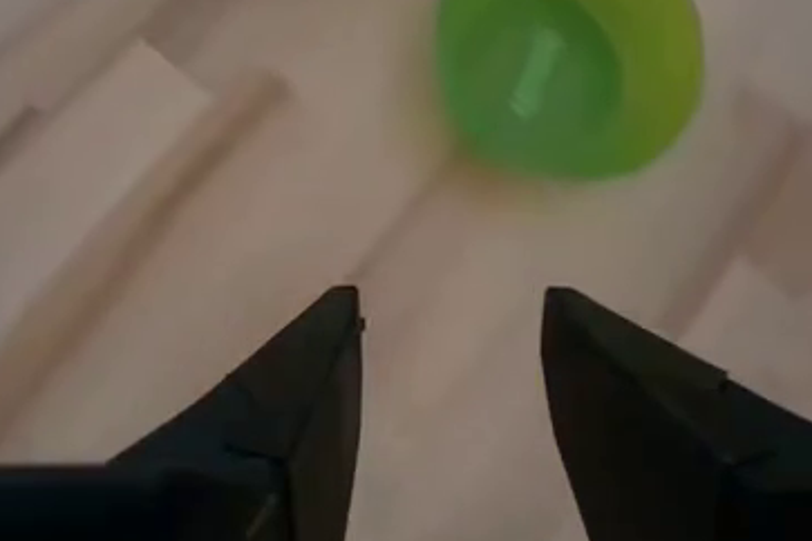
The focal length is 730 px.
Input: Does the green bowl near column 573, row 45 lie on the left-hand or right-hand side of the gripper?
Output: right
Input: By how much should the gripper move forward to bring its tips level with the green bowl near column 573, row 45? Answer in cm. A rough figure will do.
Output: about 25 centimetres
